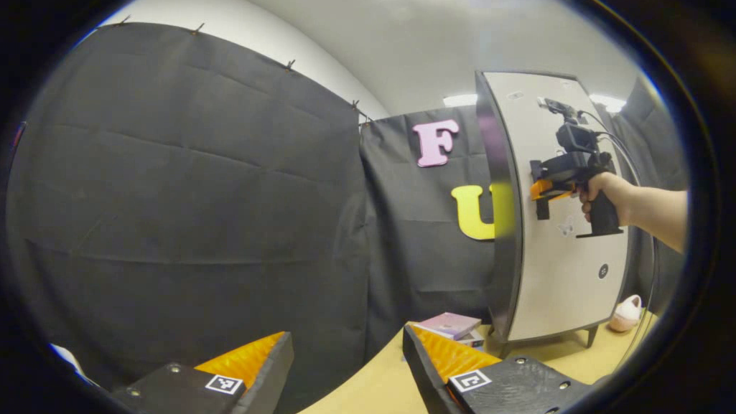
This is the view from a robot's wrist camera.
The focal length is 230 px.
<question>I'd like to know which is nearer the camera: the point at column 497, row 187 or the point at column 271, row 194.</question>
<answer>the point at column 497, row 187</answer>
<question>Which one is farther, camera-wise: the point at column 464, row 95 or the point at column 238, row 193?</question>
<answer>the point at column 464, row 95</answer>
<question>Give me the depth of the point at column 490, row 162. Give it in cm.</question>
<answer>roughly 69.0 cm</answer>
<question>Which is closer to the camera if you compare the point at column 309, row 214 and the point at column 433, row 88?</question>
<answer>the point at column 309, row 214</answer>
